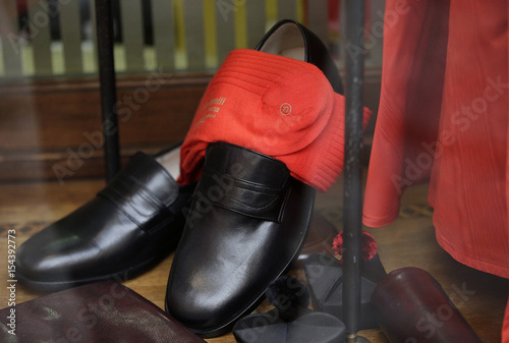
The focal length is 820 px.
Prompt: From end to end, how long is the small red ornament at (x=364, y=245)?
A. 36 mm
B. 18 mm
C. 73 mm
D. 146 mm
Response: A. 36 mm

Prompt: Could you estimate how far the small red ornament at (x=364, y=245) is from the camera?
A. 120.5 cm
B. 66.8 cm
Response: B. 66.8 cm

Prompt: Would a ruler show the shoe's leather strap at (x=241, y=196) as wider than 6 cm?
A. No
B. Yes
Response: A. No

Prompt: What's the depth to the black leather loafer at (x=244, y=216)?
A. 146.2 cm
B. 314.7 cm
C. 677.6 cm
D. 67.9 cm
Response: D. 67.9 cm

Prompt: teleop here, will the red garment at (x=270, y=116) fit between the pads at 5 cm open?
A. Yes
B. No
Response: B. No

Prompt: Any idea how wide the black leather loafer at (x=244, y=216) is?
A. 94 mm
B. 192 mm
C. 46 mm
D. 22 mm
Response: A. 94 mm

